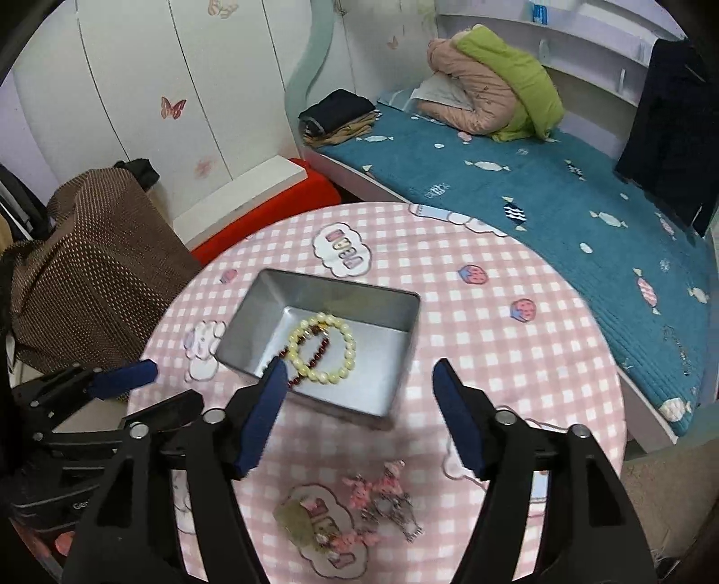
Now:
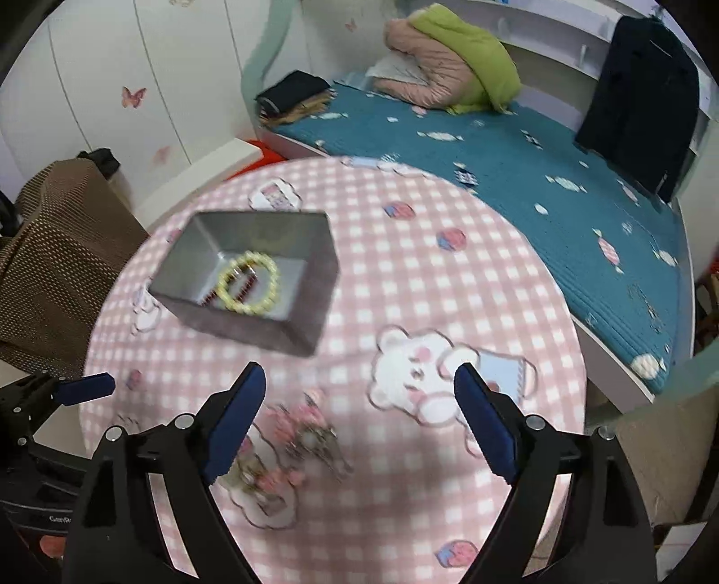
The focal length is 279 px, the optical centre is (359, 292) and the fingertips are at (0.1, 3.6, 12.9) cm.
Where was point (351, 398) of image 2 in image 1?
[426, 469]
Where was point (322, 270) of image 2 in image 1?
[411, 352]
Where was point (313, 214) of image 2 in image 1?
[404, 292]
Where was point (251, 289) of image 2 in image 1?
[324, 353]
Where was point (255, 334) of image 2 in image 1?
[334, 407]
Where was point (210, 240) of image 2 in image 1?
[277, 295]
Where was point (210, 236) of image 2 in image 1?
[277, 291]
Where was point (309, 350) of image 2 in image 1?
[391, 425]
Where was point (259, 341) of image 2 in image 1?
[337, 413]
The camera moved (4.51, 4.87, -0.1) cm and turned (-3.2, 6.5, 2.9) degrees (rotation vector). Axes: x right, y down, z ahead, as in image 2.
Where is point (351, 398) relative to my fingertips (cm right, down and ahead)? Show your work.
Same point in image 1: (426, 469)
Lens distortion: too large to triangulate
Estimated depth: about 19.5 cm
Right of the camera: about -0.6 cm
Down from the camera: about 7.9 cm
Offset = (right, down, depth) - fingertips = (-0.6, 7.9, 19.5) - (0.1, 3.6, 12.9) = (-0.7, 4.3, 6.6) cm
Would the fingertips close on that exact spot? no
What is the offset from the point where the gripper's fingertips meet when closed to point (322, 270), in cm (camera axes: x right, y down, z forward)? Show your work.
Same point in image 1: (411, 352)
Lens distortion: small
With the camera's turn undone = (411, 352) rotated by (3.2, -6.5, -2.9) degrees = (381, 333)
Shift in y = 333 - 270 = 63 px
Pixels from centre = 333 - 292 = 41 px
Depth = (focal length * move down - pixels from centre * move ahead) / shift = (279 * 4.87 - 41 * (-0.1)) / 63 = (1358.73 - (-4.1)) / 63 = 1362.83 / 63 = 21.6 cm
Right of the camera = (x - centre x) * depth / focal length = (322 - 359) * 21.6 / 279 = -2.9 cm
Down from the camera = (y - centre y) * depth / focal length = (270 - 292) * 21.6 / 279 = -1.7 cm
Offset = (right, down, depth) - fingertips = (-2.9, -1.7, 21.6) - (0.1, 3.6, 12.9) = (-3.0, -5.3, 8.7) cm
Would the fingertips close on that exact spot? no
